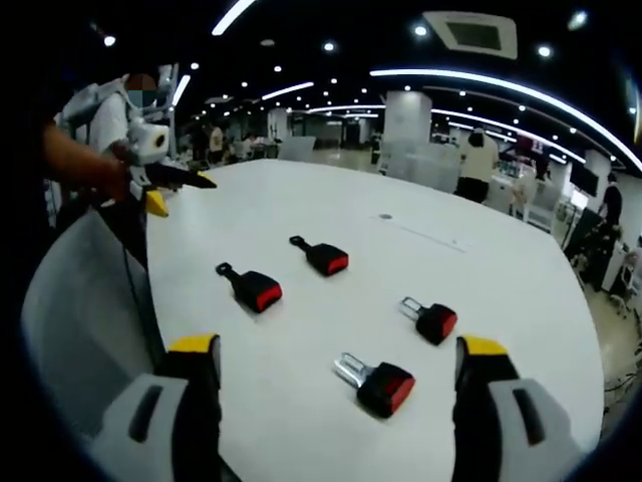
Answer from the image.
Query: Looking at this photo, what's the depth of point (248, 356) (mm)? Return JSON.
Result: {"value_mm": 215}
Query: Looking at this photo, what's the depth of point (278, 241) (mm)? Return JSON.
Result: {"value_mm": 460}
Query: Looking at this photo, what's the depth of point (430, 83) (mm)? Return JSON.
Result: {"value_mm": 3576}
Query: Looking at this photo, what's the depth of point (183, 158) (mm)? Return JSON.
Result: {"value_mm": 3948}
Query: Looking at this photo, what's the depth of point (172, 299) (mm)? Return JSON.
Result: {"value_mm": 278}
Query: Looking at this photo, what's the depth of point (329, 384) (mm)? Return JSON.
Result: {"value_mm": 193}
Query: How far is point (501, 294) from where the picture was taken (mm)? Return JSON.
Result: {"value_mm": 305}
